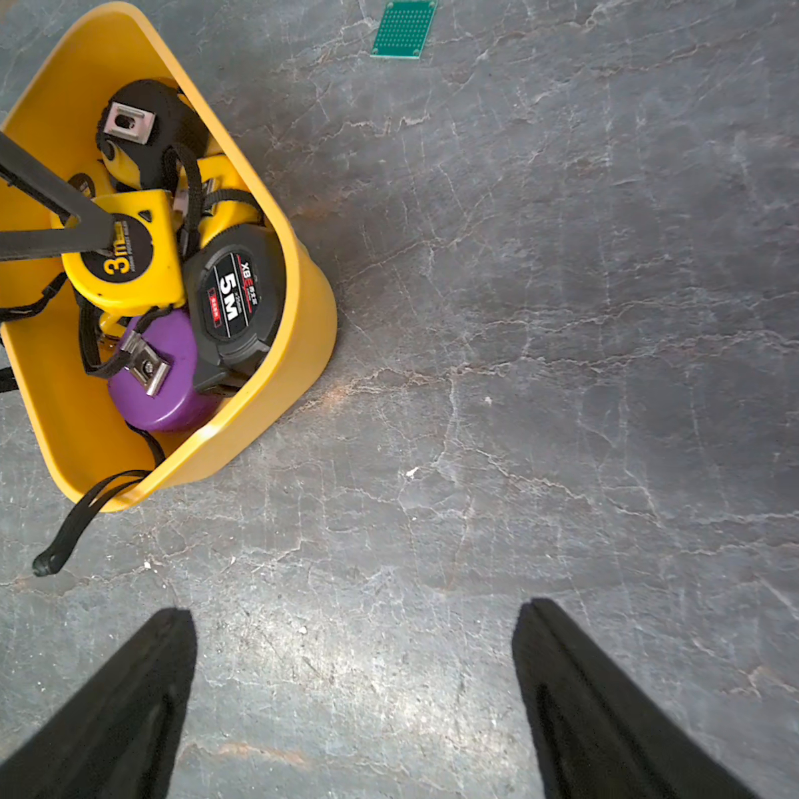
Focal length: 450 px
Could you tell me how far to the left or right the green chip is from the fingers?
right by 0.028 metres
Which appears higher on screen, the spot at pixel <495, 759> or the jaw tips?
the jaw tips
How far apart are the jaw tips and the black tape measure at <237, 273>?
~0.172 metres
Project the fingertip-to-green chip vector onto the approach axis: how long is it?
~0.235 metres
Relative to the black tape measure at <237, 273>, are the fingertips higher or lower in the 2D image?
lower
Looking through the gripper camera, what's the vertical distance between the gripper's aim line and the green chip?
up by 0.138 metres
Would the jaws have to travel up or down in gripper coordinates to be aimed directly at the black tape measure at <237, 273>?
up
